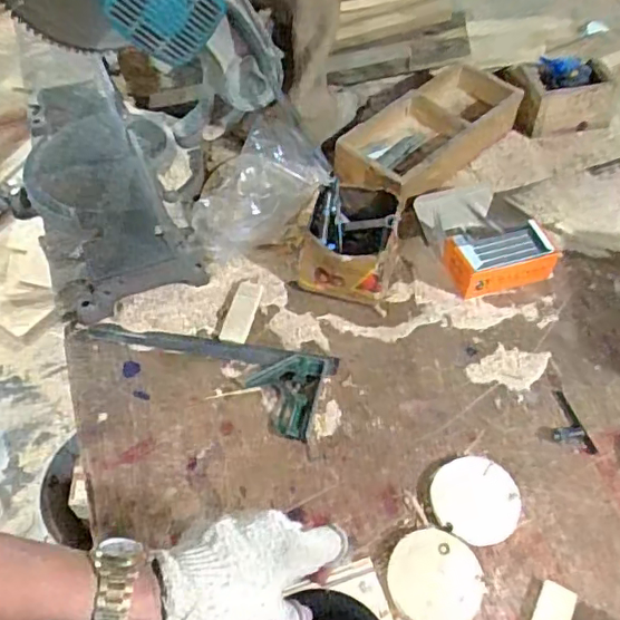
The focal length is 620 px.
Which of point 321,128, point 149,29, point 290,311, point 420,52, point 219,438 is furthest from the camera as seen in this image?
point 420,52

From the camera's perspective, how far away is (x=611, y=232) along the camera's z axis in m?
0.79

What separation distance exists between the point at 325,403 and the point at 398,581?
0.19 metres

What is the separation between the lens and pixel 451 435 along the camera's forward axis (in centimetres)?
63.3

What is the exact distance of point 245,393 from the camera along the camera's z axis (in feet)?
2.20

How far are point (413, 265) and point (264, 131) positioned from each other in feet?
0.82

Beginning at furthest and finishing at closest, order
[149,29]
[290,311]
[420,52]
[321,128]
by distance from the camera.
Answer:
[420,52] → [321,128] → [290,311] → [149,29]

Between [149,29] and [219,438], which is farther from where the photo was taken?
[219,438]

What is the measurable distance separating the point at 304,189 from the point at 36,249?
1142 millimetres

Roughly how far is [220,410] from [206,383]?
0.132 ft

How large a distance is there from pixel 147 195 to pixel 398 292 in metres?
0.34

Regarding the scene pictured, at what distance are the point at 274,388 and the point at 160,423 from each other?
126 mm

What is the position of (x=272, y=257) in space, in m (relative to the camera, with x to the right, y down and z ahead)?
(-0.047, -0.067, 0.792)

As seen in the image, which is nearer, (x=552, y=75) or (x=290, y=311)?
(x=290, y=311)

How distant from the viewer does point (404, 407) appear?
0.66 m

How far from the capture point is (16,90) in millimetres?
2174

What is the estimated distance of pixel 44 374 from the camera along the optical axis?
5.013 ft

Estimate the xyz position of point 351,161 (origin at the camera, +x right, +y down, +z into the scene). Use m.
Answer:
(0.054, -0.191, 0.802)

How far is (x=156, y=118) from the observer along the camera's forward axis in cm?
85.9

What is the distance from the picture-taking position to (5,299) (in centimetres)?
164.1

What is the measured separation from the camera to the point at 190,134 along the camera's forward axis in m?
0.84

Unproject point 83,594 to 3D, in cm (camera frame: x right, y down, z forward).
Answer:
(-13.0, 16.3, 35.7)

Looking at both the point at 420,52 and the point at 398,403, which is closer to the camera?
the point at 398,403
